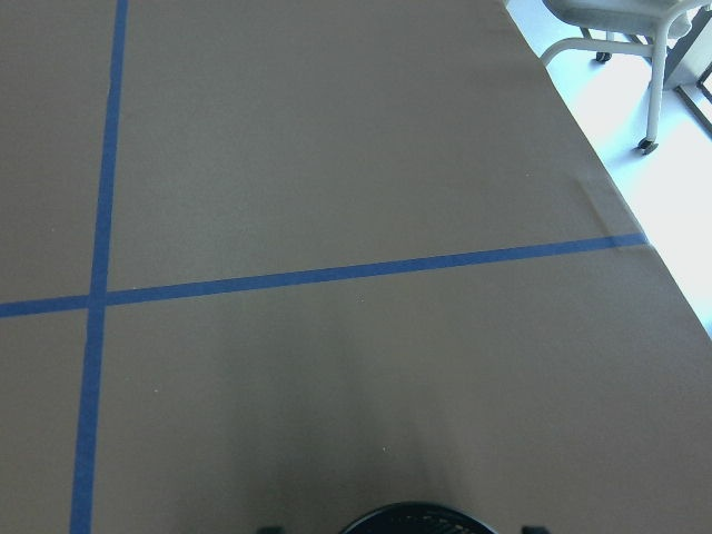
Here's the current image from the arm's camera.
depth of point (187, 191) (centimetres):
38.0
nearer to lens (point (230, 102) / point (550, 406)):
point (550, 406)
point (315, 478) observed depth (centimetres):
28.0
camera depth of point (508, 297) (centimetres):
35.9
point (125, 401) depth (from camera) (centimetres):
29.1
